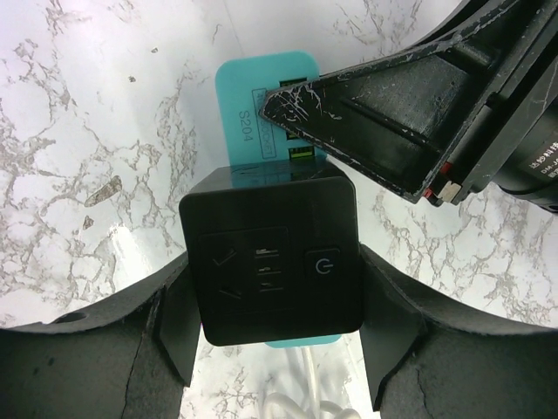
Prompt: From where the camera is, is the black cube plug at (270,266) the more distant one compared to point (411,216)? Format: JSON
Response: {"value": false}

